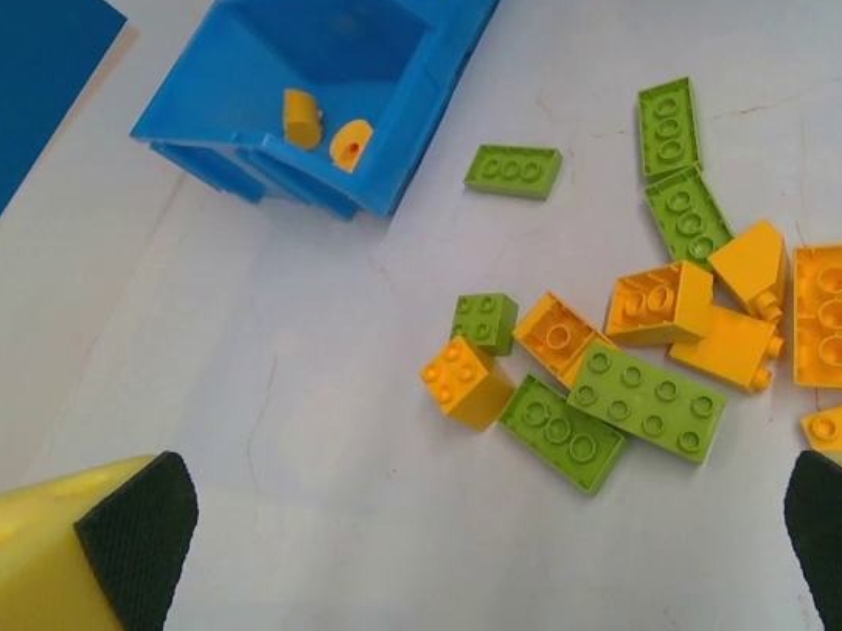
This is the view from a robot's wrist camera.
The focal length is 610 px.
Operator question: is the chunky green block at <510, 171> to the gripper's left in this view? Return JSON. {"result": false}
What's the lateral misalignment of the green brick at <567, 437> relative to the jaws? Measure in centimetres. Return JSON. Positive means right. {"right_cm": 4.1}
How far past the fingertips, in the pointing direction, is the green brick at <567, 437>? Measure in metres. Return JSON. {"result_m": 0.163}
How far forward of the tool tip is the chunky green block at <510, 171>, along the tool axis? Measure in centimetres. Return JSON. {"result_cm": 32.3}
